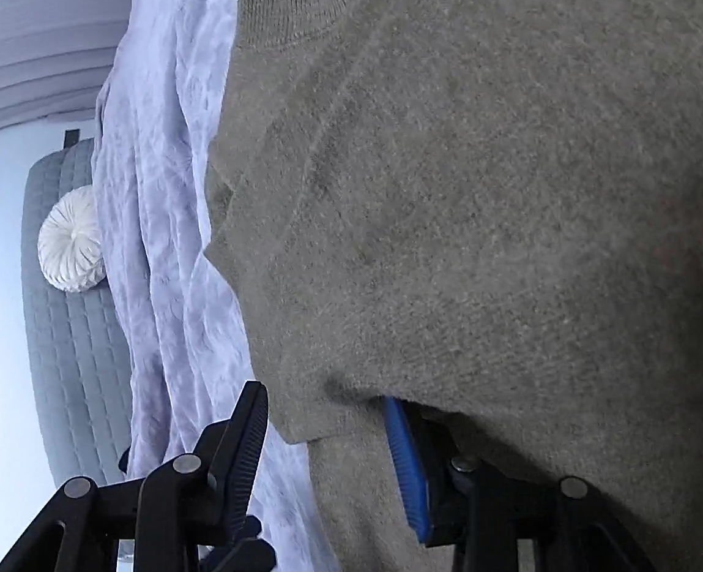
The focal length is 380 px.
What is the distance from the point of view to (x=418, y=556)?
12.2 centimetres

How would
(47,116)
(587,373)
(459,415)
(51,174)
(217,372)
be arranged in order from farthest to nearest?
(47,116) > (51,174) > (217,372) > (459,415) > (587,373)

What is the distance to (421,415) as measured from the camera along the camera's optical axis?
10.4 cm

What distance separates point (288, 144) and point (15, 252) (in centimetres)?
167.7

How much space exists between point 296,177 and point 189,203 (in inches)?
11.80

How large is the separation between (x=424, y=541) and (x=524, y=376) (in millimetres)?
42

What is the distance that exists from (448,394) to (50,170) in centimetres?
179.9

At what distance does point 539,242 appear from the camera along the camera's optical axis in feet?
0.230

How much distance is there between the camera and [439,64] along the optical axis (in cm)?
8.3

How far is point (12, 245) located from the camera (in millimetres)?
1106

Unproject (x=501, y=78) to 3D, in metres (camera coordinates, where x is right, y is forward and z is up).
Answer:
(0.034, 0.070, 0.046)

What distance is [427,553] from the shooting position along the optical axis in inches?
4.64

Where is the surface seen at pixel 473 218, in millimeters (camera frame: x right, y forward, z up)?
(29, 84, 16)

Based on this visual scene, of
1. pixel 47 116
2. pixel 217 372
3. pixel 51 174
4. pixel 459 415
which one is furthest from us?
pixel 47 116

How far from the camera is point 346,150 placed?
11.2 centimetres

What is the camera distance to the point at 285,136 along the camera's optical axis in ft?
0.455

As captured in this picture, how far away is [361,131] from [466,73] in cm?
3.9

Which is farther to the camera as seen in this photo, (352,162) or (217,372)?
(217,372)

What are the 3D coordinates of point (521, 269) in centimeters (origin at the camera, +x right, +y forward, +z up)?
(3.6, 7.4, 0.4)

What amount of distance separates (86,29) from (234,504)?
1973 millimetres

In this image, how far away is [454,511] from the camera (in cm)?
6.7

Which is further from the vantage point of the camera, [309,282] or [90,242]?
[90,242]

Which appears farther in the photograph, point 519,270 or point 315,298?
point 315,298
